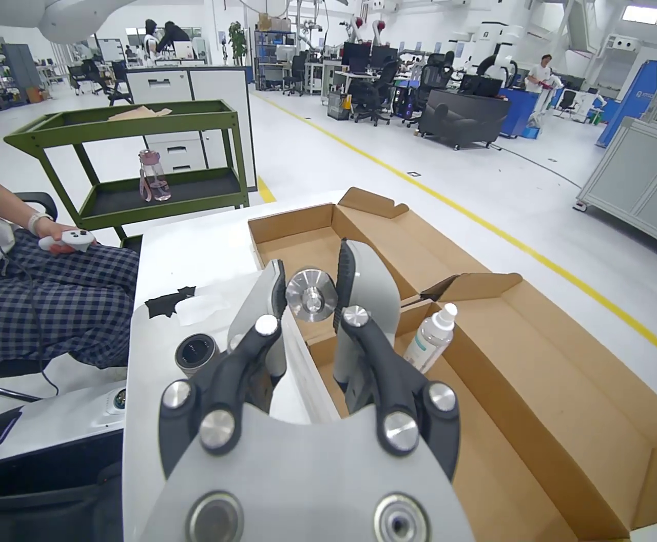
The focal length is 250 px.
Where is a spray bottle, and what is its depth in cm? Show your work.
Position in the image: (429, 336)
Edges: (420, 325), (447, 346)
Size in pixels = sqrt((447 - 420)^2 + (346 - 325)^2) = 34 px
Real size ≈ 4.2 cm
Depth = focal length * real size / size in pixels = 250 * 4.2 / 34 = 30.9 cm
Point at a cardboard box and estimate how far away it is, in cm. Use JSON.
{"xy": [565, 369], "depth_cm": 34.9}
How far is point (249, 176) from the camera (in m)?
2.06
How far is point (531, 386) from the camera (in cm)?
29.2
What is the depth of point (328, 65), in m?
4.72
